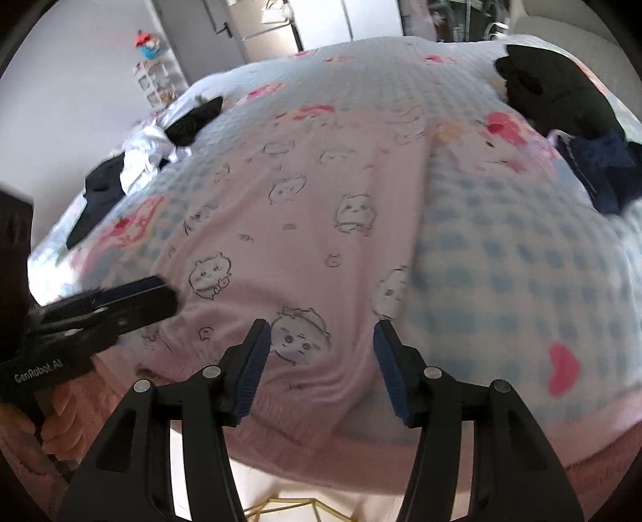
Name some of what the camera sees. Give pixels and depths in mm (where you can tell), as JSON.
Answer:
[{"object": "black garment", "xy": [558, 92]}, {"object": "pink garment", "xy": [305, 225], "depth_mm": 196}, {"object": "blue-checked bedspread", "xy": [502, 261], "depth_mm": 138}]

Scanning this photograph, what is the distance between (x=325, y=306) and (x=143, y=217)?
29.6 centimetres

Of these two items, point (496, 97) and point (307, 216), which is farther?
point (496, 97)

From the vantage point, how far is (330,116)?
0.337 meters

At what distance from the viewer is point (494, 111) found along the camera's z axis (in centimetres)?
27.6

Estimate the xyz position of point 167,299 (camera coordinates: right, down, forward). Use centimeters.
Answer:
(-11.8, 2.8, 16.6)

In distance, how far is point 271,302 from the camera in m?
0.162

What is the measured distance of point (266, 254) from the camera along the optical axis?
0.612 ft

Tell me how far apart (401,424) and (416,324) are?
59mm

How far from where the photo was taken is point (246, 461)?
10.9cm

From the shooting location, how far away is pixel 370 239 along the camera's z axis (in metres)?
0.175

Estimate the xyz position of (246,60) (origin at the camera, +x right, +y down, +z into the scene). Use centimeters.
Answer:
(-66.3, -186.1, 162.6)

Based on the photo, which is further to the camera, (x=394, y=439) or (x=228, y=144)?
(x=228, y=144)

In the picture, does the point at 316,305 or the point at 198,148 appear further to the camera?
the point at 198,148

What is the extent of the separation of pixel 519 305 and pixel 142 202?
19.34 inches

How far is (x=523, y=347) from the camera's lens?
0.104 m

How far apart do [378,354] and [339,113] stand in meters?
0.376

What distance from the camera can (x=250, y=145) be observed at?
0.326 m
